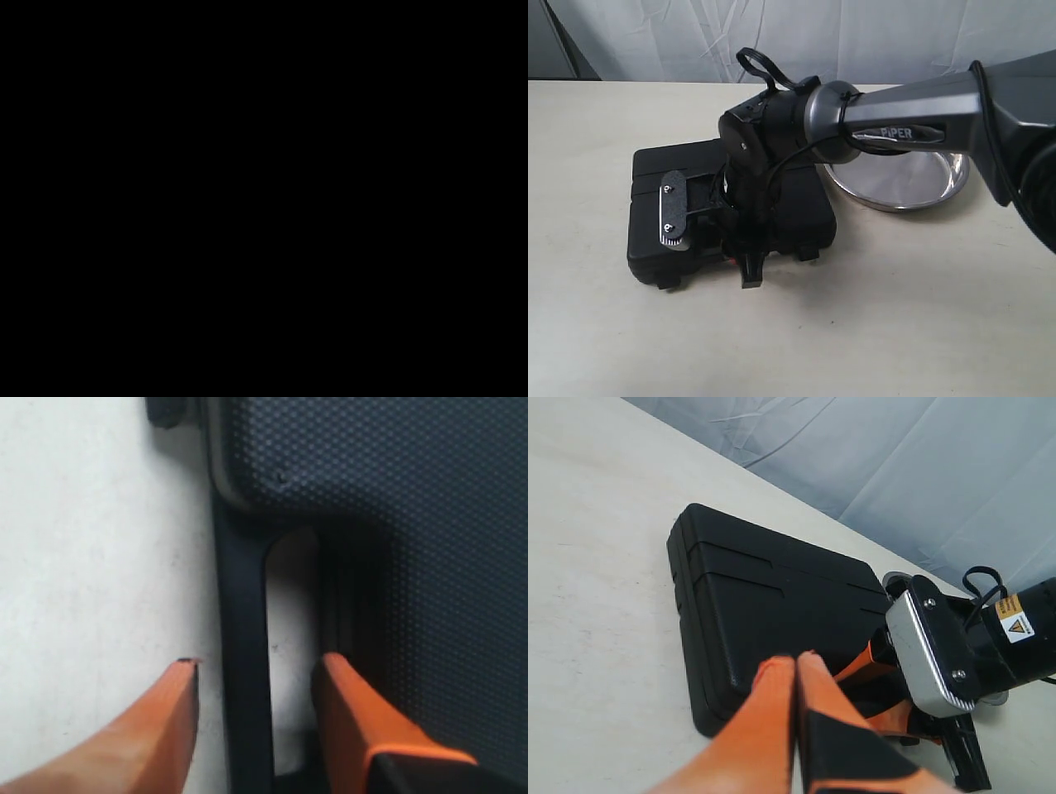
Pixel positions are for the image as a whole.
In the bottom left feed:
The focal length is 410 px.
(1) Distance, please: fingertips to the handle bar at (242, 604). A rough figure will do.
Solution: Approximately 1 in.
